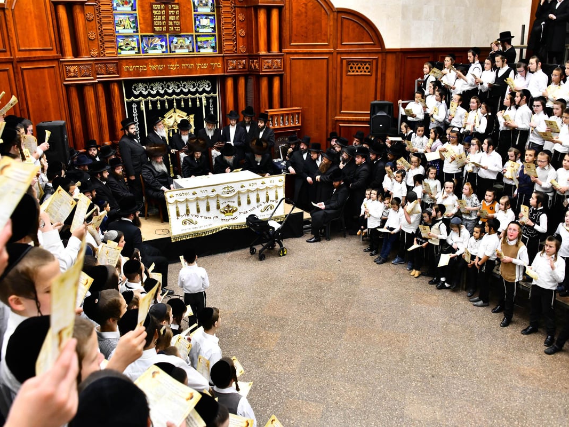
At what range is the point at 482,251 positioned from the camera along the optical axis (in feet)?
25.4

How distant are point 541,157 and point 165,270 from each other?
6.08 m

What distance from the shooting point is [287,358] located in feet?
21.7

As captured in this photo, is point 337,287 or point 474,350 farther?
point 337,287

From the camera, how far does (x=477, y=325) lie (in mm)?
7381

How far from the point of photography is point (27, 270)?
2.19m

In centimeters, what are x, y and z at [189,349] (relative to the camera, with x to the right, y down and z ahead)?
(-91, 130, 482)

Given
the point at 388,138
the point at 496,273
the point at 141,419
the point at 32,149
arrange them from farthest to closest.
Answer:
the point at 388,138 > the point at 496,273 > the point at 32,149 > the point at 141,419

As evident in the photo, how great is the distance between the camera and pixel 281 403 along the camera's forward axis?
580 cm

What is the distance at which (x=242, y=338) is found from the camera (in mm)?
7100

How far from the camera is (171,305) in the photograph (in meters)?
5.41

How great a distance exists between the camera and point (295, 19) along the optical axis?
42.2 ft

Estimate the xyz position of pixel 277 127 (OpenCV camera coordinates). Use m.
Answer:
(-0.19, -2.19, 12.96)

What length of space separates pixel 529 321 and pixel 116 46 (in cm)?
996

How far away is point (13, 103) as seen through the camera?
5582mm

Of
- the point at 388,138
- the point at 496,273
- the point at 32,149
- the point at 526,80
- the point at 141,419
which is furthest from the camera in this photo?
the point at 388,138

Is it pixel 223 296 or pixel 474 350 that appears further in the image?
pixel 223 296

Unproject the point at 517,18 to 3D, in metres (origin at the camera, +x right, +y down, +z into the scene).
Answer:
(5.96, -5.00, 13.16)

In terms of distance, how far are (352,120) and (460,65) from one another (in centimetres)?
298

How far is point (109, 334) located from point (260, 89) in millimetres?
10367

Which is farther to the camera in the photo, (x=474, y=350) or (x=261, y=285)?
(x=261, y=285)

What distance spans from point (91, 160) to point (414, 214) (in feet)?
19.5

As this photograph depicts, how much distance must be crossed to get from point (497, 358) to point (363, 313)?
194cm
